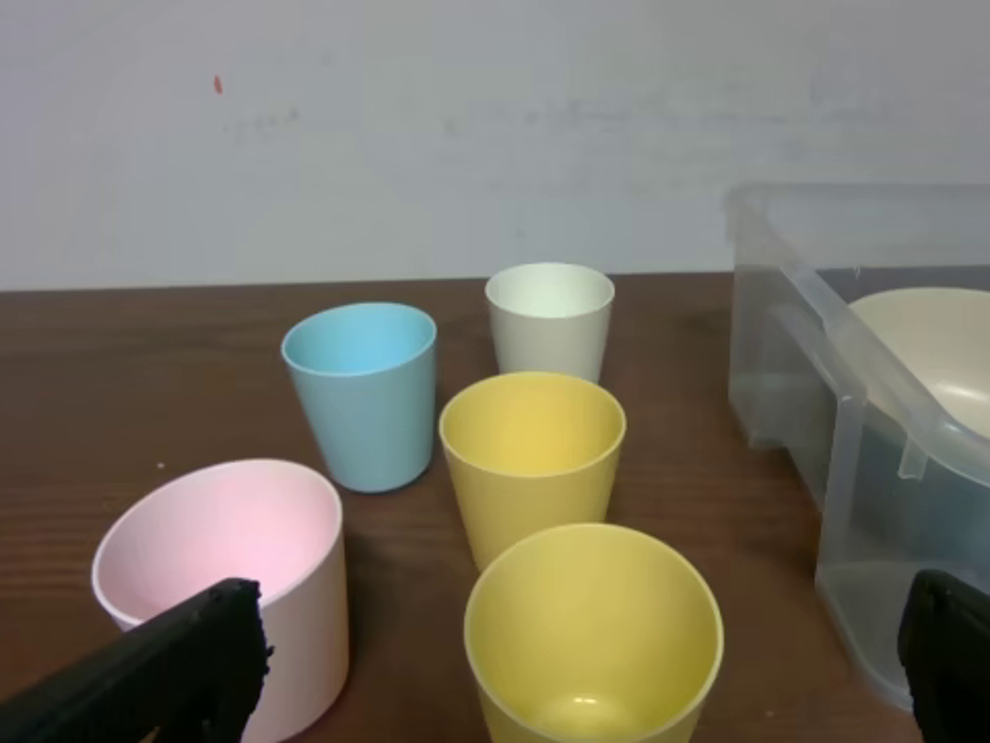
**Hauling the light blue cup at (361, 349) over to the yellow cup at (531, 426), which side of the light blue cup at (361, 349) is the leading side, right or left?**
right

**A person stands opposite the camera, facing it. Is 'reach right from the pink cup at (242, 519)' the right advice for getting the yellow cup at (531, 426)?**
no

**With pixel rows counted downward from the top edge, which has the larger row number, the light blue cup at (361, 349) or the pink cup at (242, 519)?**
the pink cup

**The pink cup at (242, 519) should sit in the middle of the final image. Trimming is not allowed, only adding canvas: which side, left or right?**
left

